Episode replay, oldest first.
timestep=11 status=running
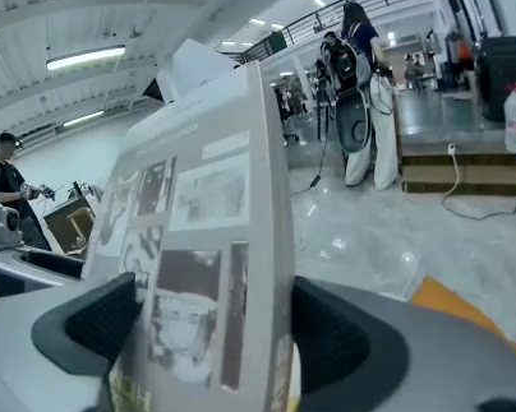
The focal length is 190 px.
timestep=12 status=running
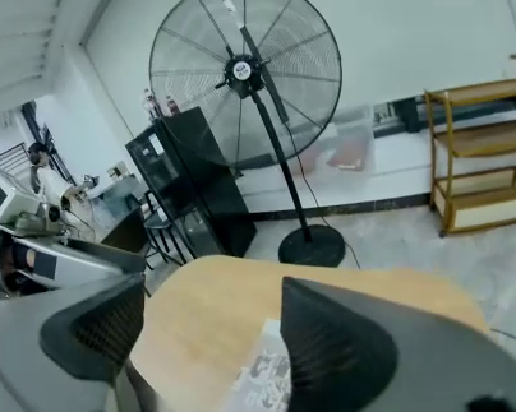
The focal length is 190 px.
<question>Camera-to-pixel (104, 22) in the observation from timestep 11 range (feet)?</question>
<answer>Depth: 4.3 ft.</answer>
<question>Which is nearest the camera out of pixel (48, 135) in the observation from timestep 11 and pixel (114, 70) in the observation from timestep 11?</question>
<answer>That would be pixel (114, 70) in the observation from timestep 11.</answer>
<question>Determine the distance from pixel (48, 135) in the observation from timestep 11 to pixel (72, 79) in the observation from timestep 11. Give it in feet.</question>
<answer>They're about 7.3 ft apart.</answer>
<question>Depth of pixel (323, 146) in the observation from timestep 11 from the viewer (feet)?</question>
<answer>Looks like 7.8 ft.</answer>
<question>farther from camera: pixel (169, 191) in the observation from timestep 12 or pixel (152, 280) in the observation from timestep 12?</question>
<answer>Pixel (152, 280) in the observation from timestep 12 sits farther back.</answer>
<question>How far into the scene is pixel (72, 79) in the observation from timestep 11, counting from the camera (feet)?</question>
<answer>Around 6.2 ft.</answer>
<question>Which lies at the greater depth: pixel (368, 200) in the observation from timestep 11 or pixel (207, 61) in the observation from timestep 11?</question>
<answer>I think pixel (207, 61) in the observation from timestep 11.</answer>
